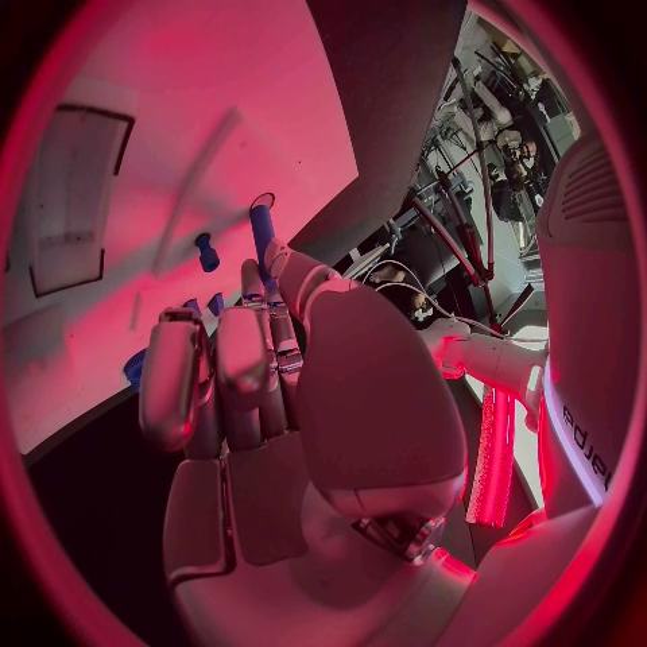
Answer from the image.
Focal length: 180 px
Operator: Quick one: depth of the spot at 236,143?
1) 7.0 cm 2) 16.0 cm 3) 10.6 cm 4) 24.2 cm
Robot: 1)
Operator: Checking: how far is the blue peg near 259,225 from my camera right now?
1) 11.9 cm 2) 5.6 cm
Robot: 1)
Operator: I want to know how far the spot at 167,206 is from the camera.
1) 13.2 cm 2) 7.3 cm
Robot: 2)
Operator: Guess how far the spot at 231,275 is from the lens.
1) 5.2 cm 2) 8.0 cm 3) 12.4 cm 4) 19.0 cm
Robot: 4)
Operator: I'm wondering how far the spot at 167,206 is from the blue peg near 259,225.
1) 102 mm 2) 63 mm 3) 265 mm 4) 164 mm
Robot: 2)
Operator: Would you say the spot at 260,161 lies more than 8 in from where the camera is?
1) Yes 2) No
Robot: 2)
